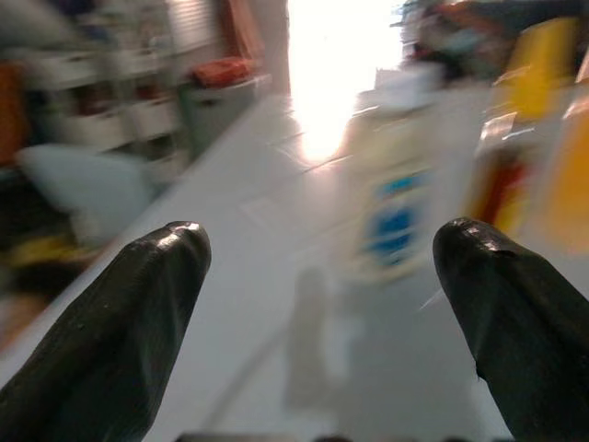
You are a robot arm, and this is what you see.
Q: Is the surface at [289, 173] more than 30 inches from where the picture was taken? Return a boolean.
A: False
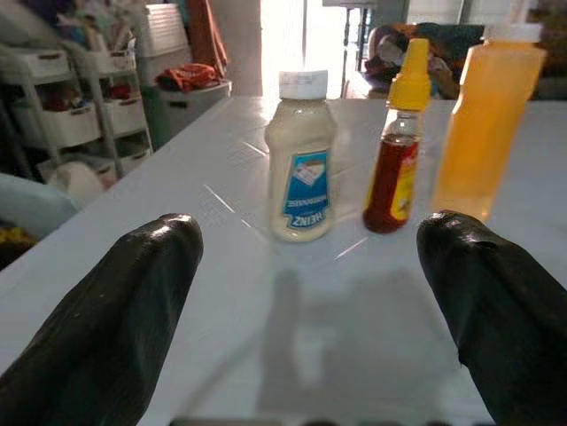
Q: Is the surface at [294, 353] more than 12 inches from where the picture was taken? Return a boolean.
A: False
